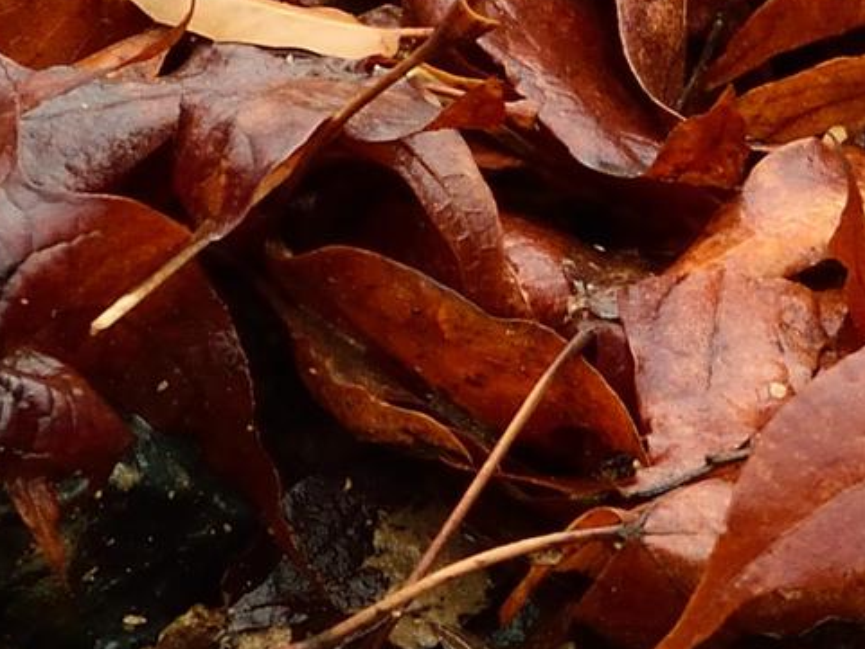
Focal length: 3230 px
Check the length of the dried leaf stem at pixel x=303, y=157. About 8.2 cm
